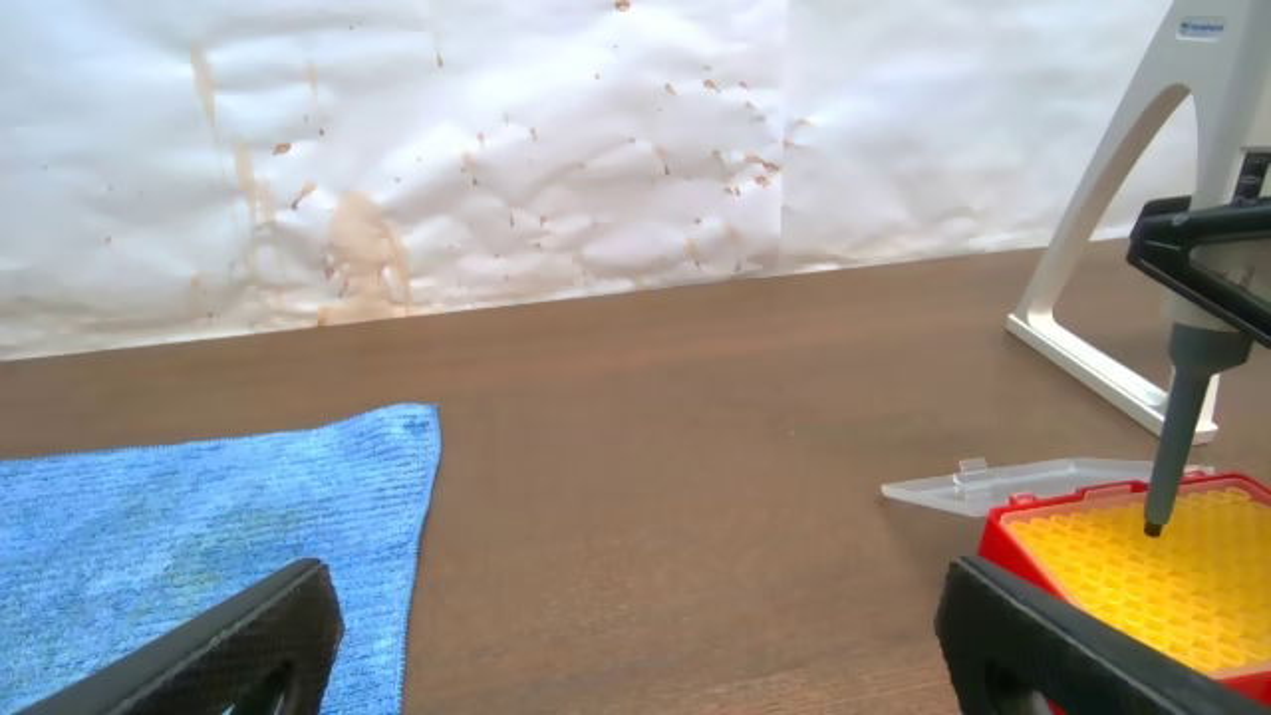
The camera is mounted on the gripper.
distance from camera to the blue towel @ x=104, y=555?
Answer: 34.6 cm
